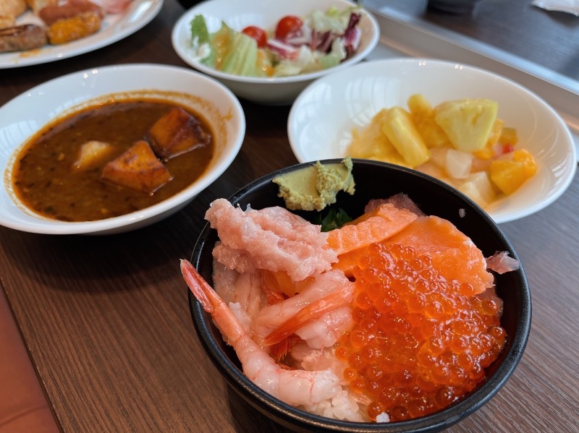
Input: Confirm or deny: the pineapple chunk at <467, 121> is wider than 50 mm. (Y/N)
Output: N
Input: What does the melon cube at <478, 188> measure across? In mm, please.
Output: 17 mm
Input: Let's figure out how wide the potato chunk in curry at <137, 169> is. In mm, please.
Output: 25 mm
Input: Given the pineapple chunk at <467, 121> and the salmon sashimi slice at <446, 251>, return the one closer to the camera.
Output: the salmon sashimi slice
Input: Measure the curry in bowl at <113, 158> for me, longest side. In mm, please.
Output: 109 mm
